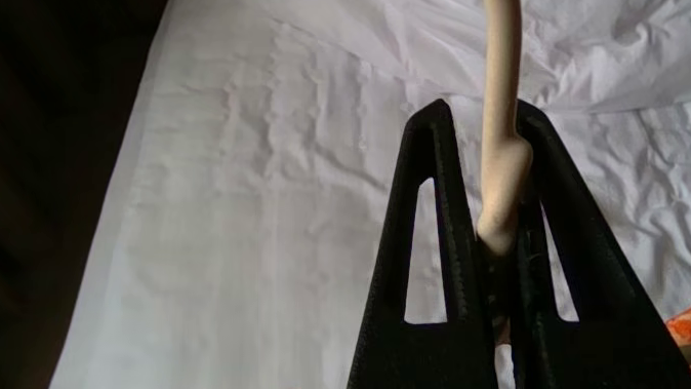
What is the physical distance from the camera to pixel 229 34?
108.0 cm

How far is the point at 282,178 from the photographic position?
87.5 centimetres

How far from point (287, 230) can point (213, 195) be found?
0.12 meters

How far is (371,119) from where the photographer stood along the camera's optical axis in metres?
0.92

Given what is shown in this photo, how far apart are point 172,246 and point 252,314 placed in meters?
0.14

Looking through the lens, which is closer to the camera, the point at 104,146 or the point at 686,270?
the point at 686,270

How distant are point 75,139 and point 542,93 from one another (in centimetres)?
139.7

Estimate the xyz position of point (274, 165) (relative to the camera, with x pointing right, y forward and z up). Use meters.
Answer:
(-0.092, 0.889, 0.039)

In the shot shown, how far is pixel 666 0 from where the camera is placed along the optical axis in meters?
0.78

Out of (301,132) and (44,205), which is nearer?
(301,132)

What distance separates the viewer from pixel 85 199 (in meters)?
1.73

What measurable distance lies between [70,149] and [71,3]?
399mm

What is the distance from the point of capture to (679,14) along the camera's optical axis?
0.78 metres

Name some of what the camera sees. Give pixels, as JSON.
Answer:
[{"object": "hanger", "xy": [493, 31]}]

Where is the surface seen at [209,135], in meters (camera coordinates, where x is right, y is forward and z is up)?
(-0.186, 0.941, 0.083)

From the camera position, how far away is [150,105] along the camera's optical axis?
101.2 centimetres

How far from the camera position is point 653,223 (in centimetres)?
74.6

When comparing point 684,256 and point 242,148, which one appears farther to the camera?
point 242,148
